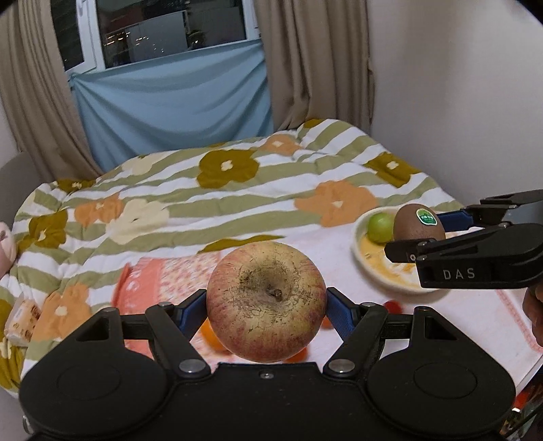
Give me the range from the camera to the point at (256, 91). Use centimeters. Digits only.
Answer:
137.6
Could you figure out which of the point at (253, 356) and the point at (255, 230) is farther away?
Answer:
point at (255, 230)
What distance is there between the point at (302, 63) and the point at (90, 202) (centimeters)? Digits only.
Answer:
121.1
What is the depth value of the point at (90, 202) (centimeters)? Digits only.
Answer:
90.7
